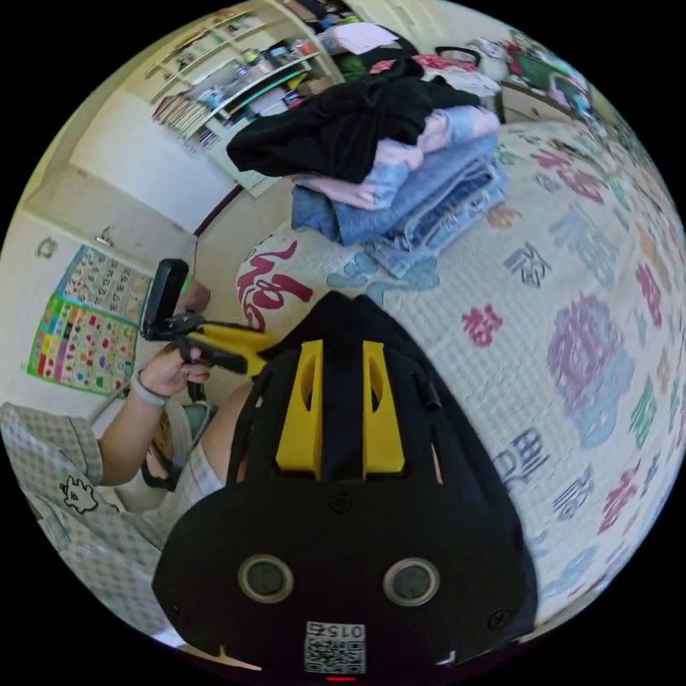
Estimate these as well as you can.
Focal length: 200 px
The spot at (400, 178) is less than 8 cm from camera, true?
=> no
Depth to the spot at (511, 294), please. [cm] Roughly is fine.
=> roughly 19 cm
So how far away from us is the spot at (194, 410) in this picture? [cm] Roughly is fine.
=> roughly 74 cm
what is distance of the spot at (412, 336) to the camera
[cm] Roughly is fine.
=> roughly 23 cm
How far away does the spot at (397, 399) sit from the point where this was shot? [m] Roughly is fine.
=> roughly 0.08 m
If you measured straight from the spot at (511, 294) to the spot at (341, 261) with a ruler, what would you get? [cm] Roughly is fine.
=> roughly 24 cm
